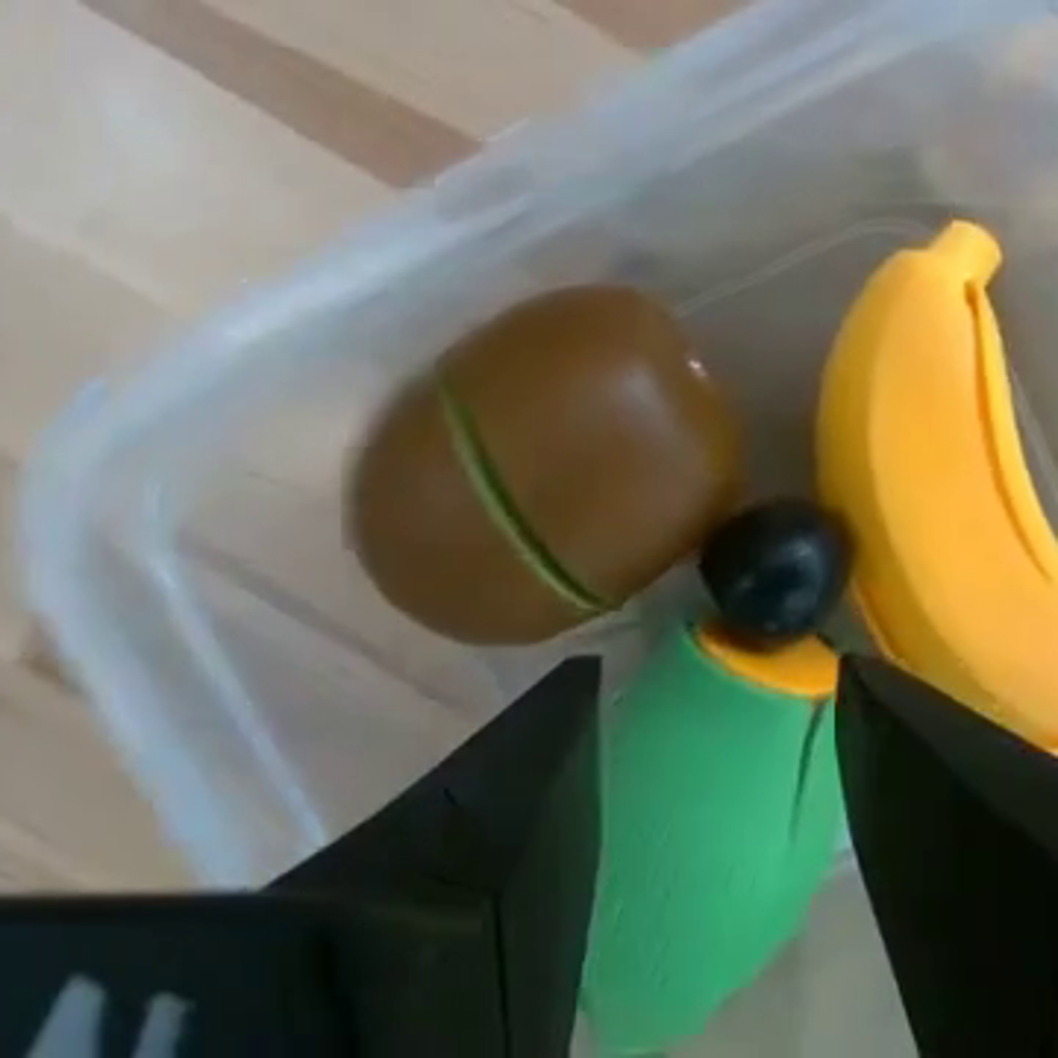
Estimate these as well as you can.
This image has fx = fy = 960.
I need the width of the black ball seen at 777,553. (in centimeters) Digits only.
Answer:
2.4
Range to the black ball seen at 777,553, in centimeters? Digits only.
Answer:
15.3
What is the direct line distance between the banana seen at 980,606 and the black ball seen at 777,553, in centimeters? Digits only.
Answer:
3.5
